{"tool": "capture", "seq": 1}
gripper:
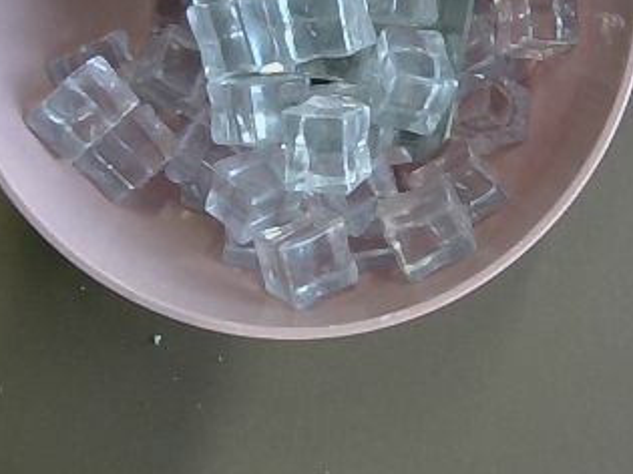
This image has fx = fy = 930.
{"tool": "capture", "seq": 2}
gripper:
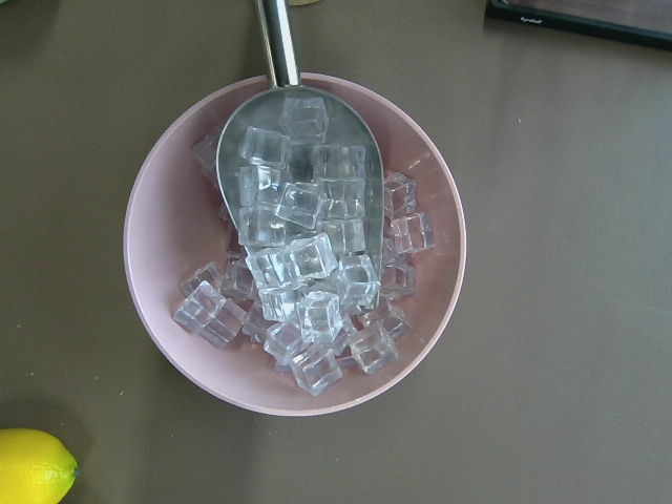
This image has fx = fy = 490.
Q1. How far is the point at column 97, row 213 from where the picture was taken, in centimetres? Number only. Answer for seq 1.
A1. 29.2

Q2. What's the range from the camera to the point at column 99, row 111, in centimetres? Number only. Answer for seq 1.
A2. 29.3

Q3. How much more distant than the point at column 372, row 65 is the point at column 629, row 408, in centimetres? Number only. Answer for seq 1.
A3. 8.7

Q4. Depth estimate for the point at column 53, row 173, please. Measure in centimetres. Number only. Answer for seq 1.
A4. 28.9

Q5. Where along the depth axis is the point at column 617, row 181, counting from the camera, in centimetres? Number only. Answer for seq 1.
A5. 34.3

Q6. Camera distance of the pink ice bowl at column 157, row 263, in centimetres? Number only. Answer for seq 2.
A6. 30.6

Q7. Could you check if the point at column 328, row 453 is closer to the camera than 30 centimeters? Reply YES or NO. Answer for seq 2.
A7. NO

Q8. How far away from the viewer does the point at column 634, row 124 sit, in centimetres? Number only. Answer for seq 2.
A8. 36.4

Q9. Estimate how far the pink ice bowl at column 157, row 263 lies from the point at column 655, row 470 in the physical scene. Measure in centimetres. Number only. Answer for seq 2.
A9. 39.7

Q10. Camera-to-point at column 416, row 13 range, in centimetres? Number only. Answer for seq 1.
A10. 26.5

